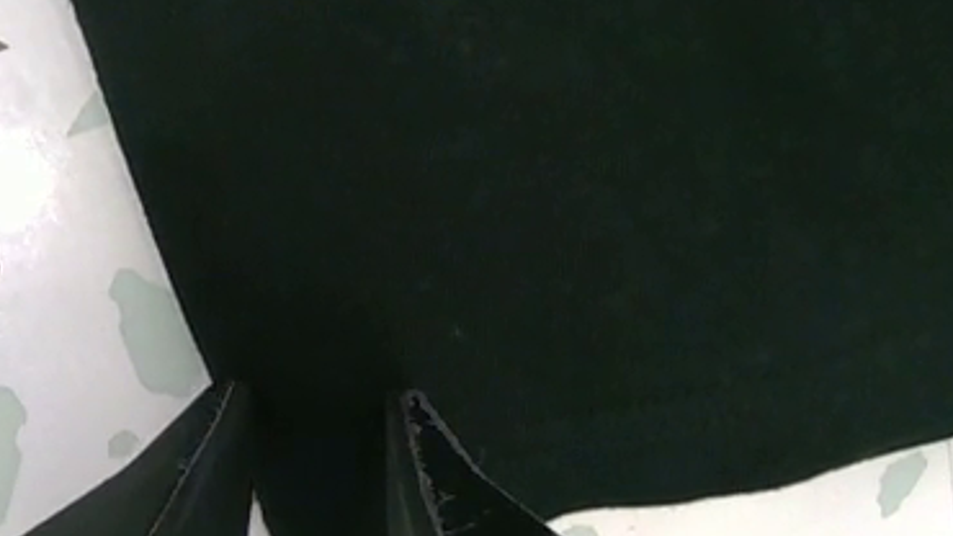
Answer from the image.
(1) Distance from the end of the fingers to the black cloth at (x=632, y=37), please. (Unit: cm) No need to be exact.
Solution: ~7 cm
